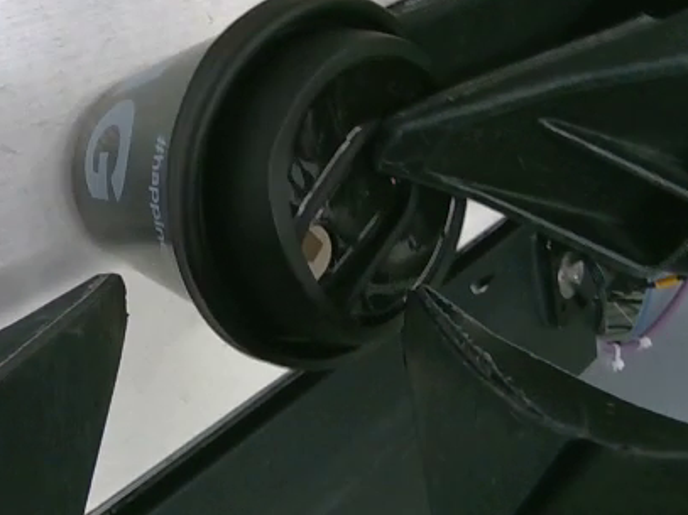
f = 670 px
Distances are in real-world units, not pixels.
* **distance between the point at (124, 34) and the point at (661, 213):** 0.170 m
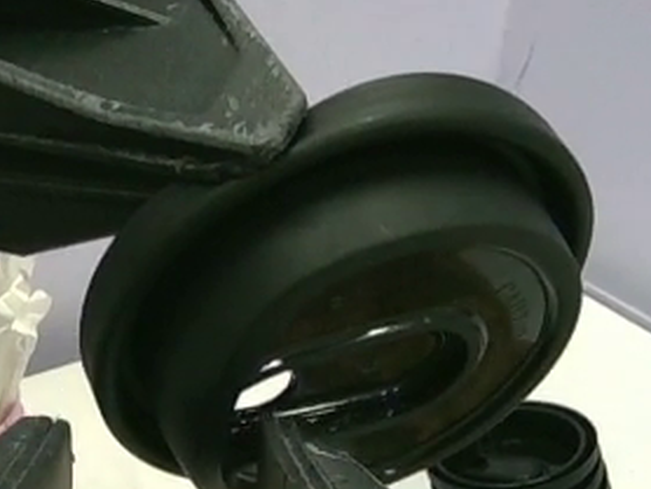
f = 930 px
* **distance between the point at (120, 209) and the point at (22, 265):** 0.277 m
